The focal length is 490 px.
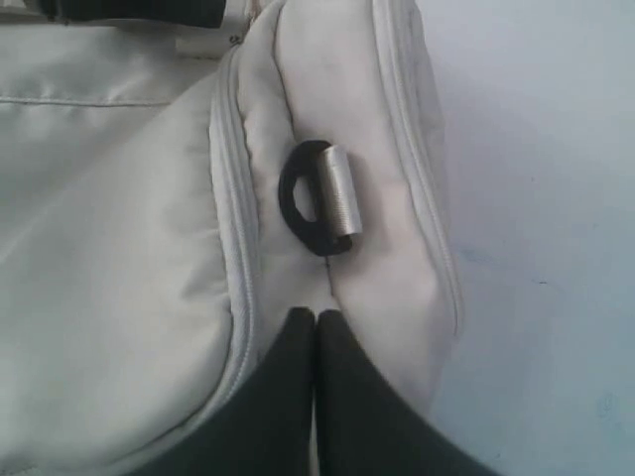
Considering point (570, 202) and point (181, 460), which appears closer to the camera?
point (181, 460)

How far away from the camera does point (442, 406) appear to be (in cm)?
33.3

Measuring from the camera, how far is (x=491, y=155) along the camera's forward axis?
36.9 centimetres

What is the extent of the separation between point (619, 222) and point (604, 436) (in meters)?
0.147

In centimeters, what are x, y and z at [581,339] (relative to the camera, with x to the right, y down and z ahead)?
(18.3, 8.3, 34.0)

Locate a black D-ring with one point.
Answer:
(303, 198)

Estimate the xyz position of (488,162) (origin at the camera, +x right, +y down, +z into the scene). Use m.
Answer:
(0.129, -0.043, 0.368)

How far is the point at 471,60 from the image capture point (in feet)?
1.266

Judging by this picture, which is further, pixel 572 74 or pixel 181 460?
pixel 572 74

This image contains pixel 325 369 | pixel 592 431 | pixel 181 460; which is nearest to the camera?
pixel 181 460

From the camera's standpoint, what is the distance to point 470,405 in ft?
1.093

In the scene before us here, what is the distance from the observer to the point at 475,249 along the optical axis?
35.5 centimetres

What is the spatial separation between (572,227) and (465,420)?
0.515ft

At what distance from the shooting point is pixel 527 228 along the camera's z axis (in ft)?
1.171

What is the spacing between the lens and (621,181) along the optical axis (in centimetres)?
36.2

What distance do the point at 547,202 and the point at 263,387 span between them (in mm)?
333

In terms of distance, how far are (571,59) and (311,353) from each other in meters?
0.382

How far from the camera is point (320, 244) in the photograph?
7.27 inches
